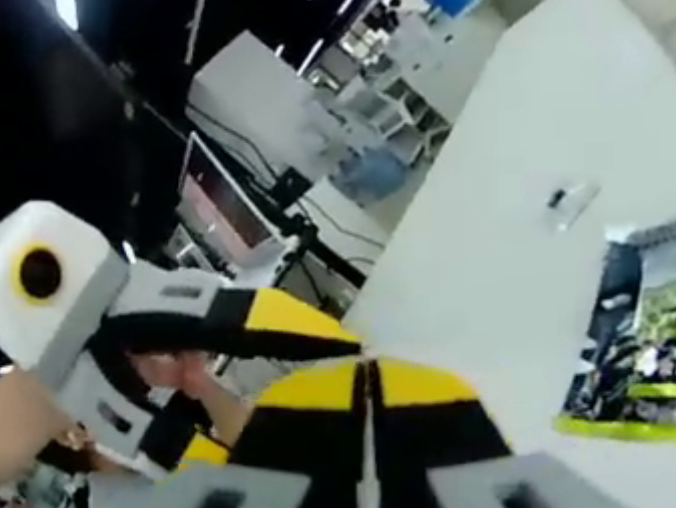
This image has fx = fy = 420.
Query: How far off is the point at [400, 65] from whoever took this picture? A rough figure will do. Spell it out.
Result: Two hundred ninety-eight centimetres.
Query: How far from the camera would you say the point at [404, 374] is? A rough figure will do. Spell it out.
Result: Ten centimetres.
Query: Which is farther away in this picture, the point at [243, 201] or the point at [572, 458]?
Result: The point at [243, 201].
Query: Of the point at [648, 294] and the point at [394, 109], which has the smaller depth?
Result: The point at [648, 294].
